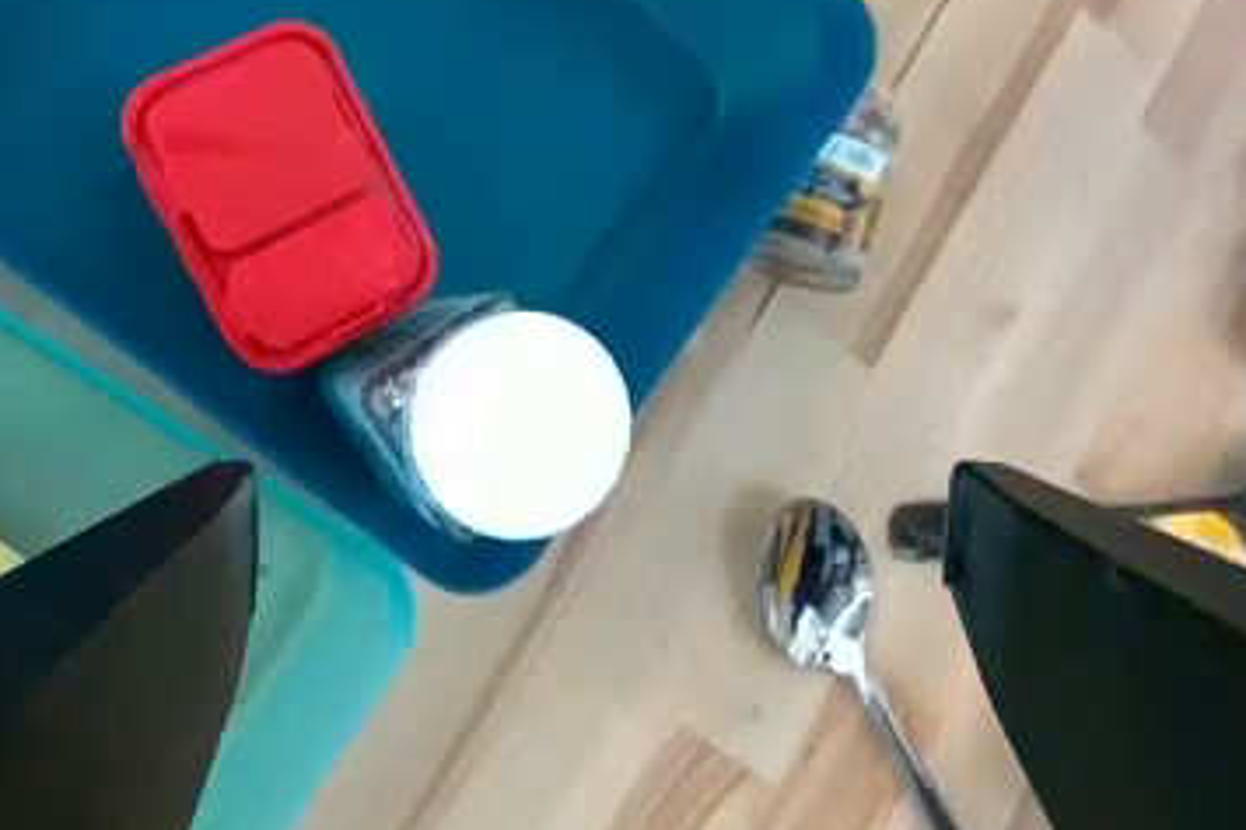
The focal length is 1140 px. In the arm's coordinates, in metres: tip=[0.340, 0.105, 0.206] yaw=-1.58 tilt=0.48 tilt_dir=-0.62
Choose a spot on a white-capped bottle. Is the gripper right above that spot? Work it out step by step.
White-capped bottle: pixel (498, 418)
Where the gripper would land: (393, 430)
Error right in the picture ~ 0.020 m
Error up in the picture ~ 0.002 m
Picture right, in the arm's axes = (cos(yaw), sin(yaw)) = (cos(-1.58), sin(-1.58)) = (-0.009, -1.000)
Picture up, in the arm's axes = (-sin(yaw), cos(yaw)) = (1.000, -0.009)
Move = error right * picture right + error up * picture up = 0.020 * (-0.009, -1.000) + 0.002 * (1.000, -0.009) = (0.002, -0.020) m
New position = tip + move = (0.340, 0.105) + (0.002, -0.020) = (0.342, 0.085) m
Distance to move = sqrt(0.002**2 + (-0.020)**2) = 0.02010 m
Lined up (within 0.02 m)? 0.02010 >= 0.02, so no
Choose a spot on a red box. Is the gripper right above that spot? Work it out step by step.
Red box: pixel (278, 194)
Where the gripper would land: (393, 430)
Error right in the picture ~ -0.020 m
Error up in the picture ~ 0.048 m
Picture right, in the arm's axes = (cos(yaw), sin(yaw)) = (cos(-1.58), sin(-1.58)) = (-0.009, -1.000)
Picture up, in the arm's axes = (-sin(yaw), cos(yaw)) = (1.000, -0.009)
Move = error right * picture right + error up * picture up = -0.020 * (-0.009, -1.000) + 0.048 * (1.000, -0.009) = (0.048, 0.020) m
New position = tip + move = (0.340, 0.105) + (0.048, 0.020) = (0.388, 0.125) m
Distance to move = sqrt(0.048**2 + 0.020**2) = 0.052 m
Lined up (within 0.02 m)? 0.052 >= 0.02, so no
